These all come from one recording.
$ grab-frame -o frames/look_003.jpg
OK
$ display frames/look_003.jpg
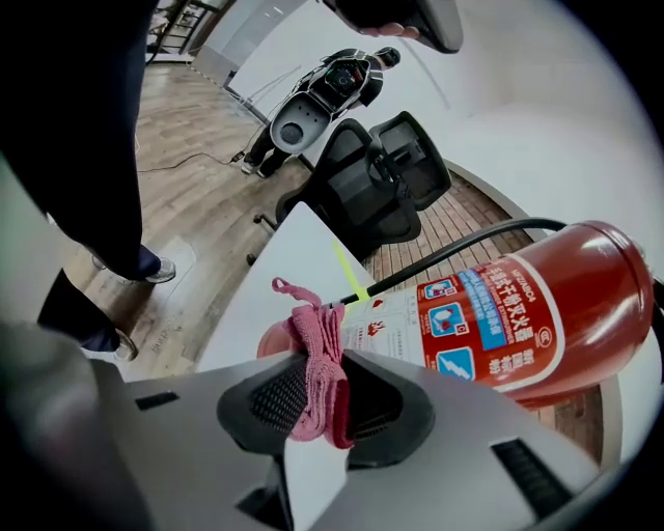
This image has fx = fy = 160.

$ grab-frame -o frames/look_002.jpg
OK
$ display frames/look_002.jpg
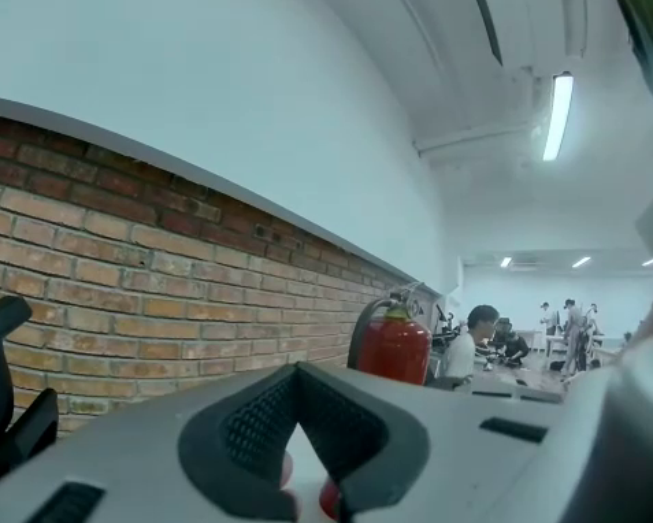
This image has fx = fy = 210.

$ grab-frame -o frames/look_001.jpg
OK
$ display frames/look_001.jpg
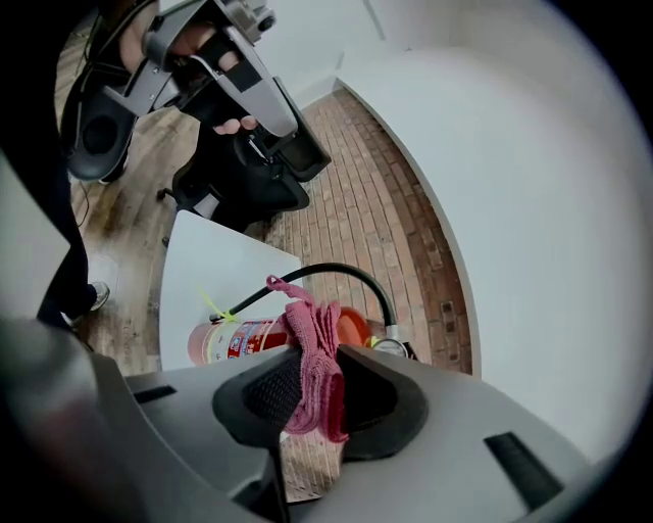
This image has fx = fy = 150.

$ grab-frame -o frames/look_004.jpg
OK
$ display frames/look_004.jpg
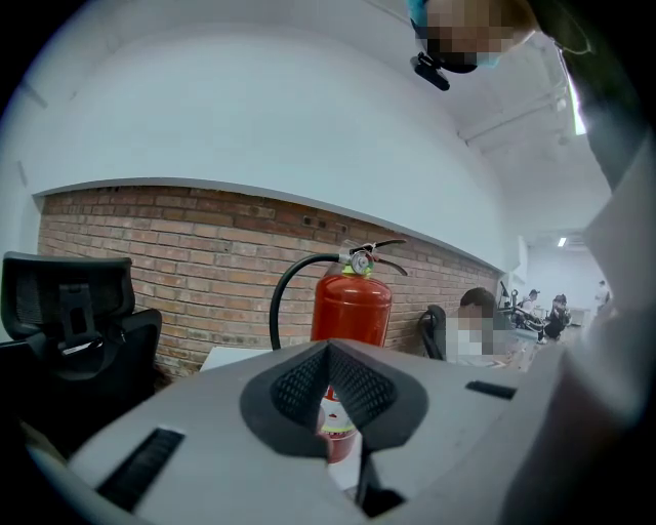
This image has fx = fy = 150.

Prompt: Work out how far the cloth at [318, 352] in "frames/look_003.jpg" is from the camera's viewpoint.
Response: About 9.9 cm.

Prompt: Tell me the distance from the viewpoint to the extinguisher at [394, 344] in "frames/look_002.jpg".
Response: It's roughly 30.3 cm from the lens.

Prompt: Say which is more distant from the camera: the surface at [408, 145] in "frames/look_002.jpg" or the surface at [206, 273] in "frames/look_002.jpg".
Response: Farther: the surface at [408, 145] in "frames/look_002.jpg"

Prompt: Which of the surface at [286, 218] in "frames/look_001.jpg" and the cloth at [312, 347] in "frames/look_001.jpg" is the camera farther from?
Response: The surface at [286, 218] in "frames/look_001.jpg", by depth.

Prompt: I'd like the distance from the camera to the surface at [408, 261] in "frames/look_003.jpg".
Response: The surface at [408, 261] in "frames/look_003.jpg" sits about 81.3 cm away.

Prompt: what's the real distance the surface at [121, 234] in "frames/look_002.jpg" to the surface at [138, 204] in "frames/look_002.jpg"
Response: Roughly 9.1 cm.

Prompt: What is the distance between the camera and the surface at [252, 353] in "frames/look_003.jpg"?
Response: I'd estimate 20.7 cm.

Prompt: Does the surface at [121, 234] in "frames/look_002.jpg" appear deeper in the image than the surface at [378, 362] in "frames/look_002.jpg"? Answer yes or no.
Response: yes

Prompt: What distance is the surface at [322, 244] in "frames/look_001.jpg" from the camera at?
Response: The camera is 80.8 cm from the surface at [322, 244] in "frames/look_001.jpg".

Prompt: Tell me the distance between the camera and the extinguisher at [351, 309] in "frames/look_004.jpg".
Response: Roughly 20.3 cm from the viewpoint.

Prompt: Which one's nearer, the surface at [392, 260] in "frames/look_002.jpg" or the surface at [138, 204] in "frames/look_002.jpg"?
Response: Going with the surface at [138, 204] in "frames/look_002.jpg".

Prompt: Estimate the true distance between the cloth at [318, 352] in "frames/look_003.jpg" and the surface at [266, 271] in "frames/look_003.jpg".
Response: The distance is about 21.2 cm.

